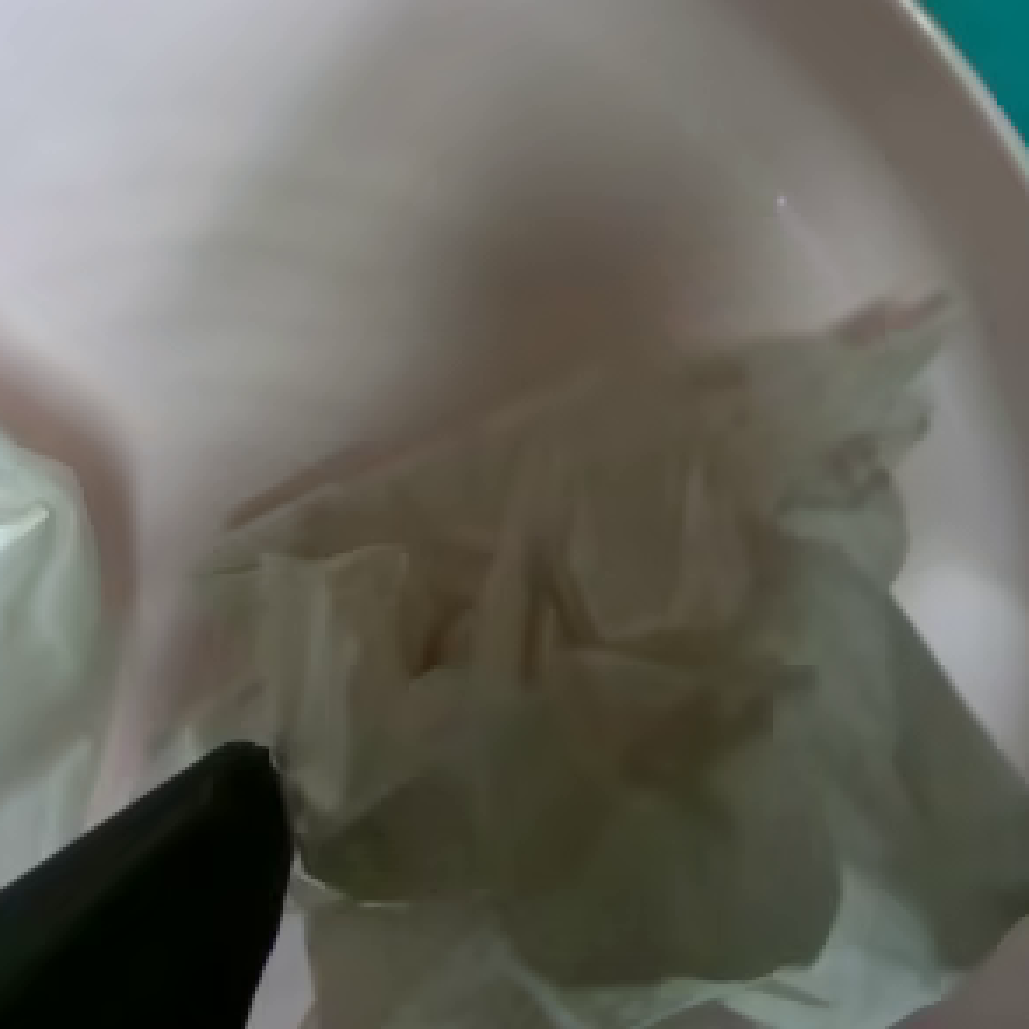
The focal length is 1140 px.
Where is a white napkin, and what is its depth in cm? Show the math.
Location: (666, 803)
Opposite edges: (293, 800), (928, 656)
Span in pixels = sqrt((928 - 293)^2 + (800 - 656)^2) = 651 px
Real span: about 5.5 cm
Depth = focal length * real span / span in pixels = 1140 * 5.5 / 651 = 9.6 cm
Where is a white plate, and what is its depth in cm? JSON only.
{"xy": [246, 99], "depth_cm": 10.3}
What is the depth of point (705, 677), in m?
0.10
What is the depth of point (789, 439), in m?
0.11
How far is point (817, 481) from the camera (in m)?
0.11
